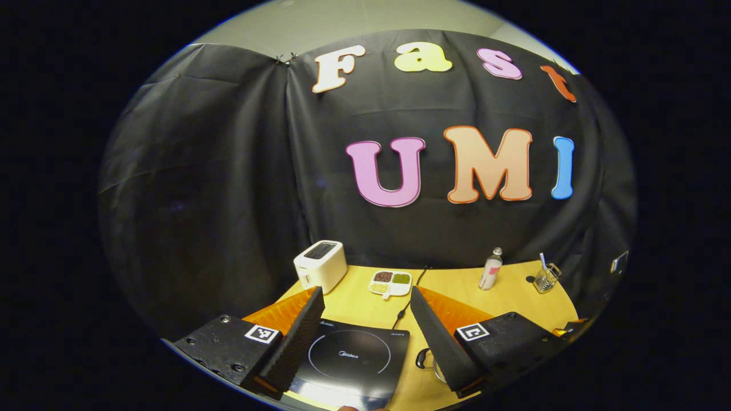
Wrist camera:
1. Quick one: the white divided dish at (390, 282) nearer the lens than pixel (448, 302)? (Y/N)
N
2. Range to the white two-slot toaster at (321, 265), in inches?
23.0 inches
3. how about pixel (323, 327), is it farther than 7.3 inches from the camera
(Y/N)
Y
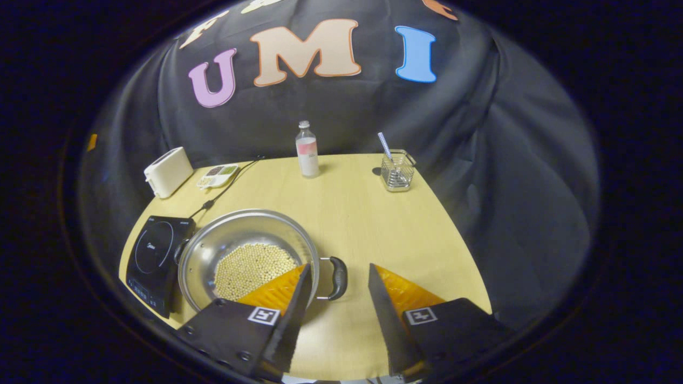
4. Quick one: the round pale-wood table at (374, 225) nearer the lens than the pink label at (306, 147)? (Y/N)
Y
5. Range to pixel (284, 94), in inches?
20.0 inches
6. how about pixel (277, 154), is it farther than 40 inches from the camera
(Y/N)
N
